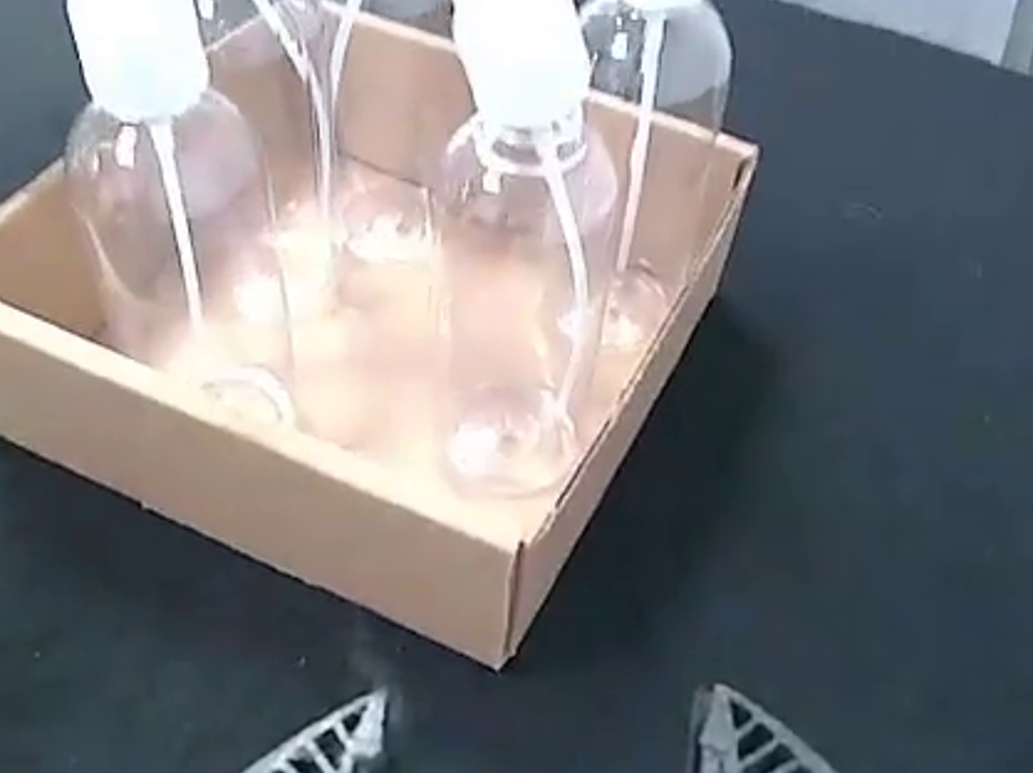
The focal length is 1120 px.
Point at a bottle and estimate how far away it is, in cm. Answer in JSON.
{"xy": [164, 169], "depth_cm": 22.0}
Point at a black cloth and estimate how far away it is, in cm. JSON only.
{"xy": [957, 496], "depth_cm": 29.0}
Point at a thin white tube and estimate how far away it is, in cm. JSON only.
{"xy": [655, 21], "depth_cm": 25.1}
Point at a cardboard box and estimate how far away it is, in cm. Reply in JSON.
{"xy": [375, 533], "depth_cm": 23.9}
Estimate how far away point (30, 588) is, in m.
0.271
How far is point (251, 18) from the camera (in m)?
0.265
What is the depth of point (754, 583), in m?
0.275
